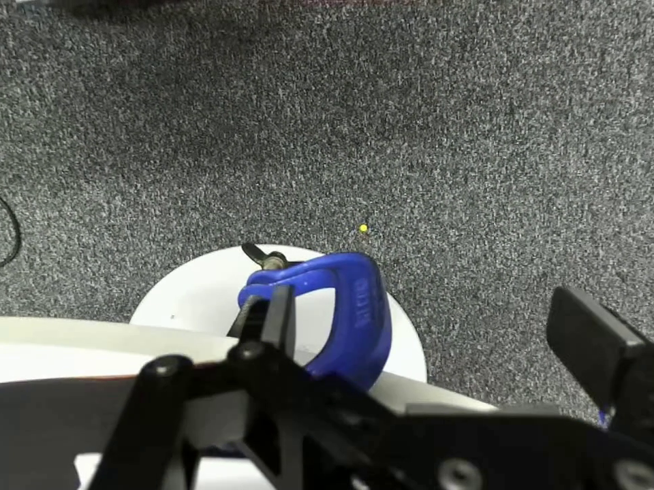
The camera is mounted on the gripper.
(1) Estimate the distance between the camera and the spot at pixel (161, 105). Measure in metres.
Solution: about 0.866 m
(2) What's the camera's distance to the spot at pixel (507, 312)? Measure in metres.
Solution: about 1.004 m
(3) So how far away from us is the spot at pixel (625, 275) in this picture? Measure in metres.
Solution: about 0.962 m
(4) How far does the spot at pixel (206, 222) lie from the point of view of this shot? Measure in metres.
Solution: about 0.951 m
